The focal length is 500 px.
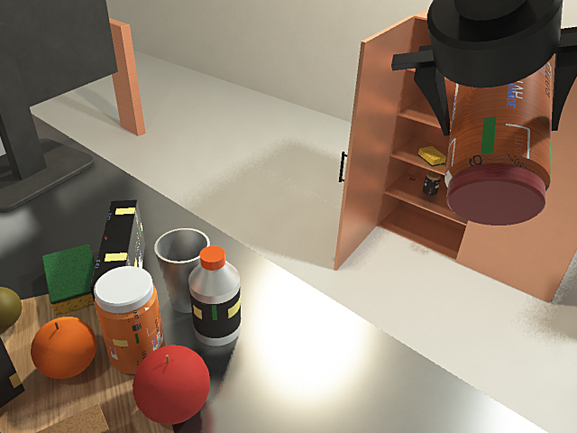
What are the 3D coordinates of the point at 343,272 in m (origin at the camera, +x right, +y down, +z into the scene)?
(0.224, 0.232, 2.066)

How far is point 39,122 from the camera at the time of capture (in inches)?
44.72

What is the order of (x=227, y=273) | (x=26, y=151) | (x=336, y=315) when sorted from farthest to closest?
(x=26, y=151)
(x=336, y=315)
(x=227, y=273)

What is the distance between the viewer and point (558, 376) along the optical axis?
5.562 ft

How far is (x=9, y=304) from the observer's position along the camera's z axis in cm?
62.6

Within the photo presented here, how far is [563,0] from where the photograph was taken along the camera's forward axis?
2230mm

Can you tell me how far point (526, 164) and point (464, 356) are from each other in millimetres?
1556

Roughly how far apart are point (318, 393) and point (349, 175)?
1278 mm

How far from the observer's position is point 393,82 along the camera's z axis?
1.845 m

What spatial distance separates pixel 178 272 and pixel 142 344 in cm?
10.0

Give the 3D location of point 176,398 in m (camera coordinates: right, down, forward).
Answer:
(-0.115, 0.186, 0.510)

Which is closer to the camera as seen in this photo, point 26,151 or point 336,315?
point 336,315

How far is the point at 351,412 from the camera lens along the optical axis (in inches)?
22.65

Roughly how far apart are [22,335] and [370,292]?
150.2cm

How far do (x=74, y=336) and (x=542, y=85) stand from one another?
53.0cm

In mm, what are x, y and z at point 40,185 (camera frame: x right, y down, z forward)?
(-456, -57, 910)

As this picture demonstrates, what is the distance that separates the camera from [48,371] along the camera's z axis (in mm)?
559

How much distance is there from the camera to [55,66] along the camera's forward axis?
3.065 feet

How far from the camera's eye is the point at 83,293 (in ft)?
2.200

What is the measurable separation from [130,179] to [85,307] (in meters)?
0.332

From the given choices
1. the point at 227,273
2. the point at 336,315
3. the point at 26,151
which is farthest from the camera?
the point at 26,151
